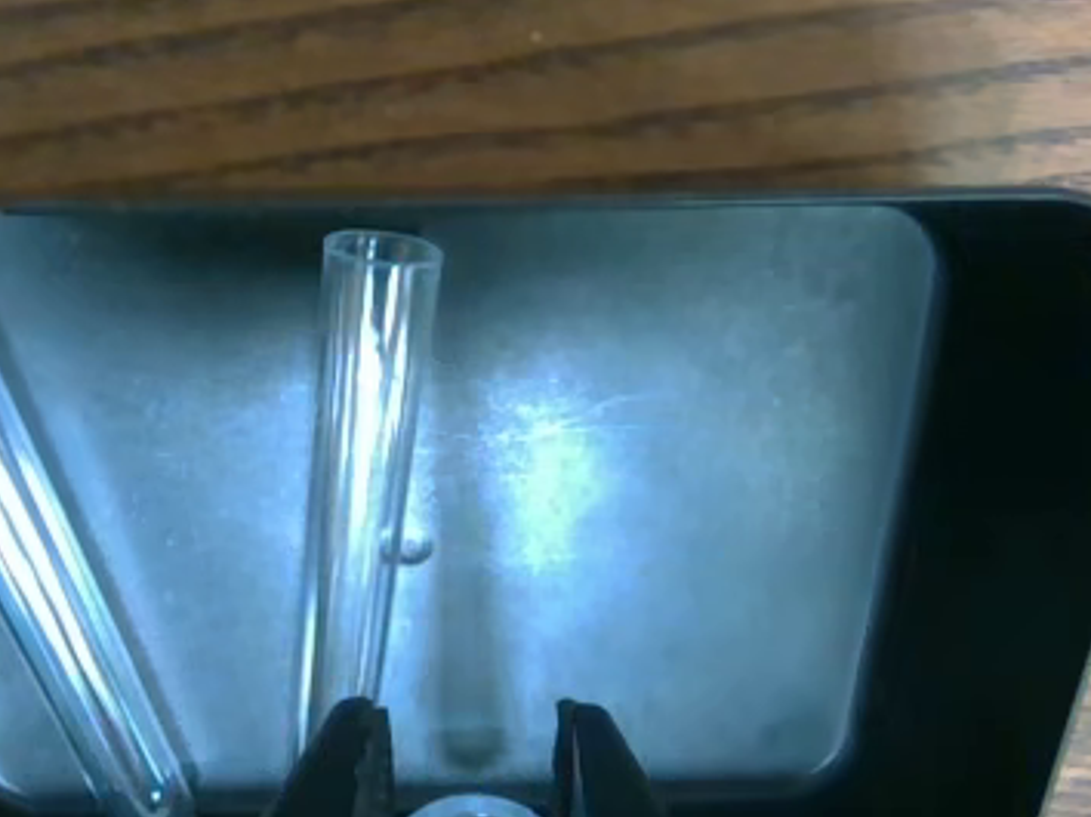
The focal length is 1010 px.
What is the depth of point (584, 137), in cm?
14.2
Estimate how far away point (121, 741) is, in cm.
17.6
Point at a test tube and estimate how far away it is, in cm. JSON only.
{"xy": [377, 266], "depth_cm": 14.4}
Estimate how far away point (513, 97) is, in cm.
14.0
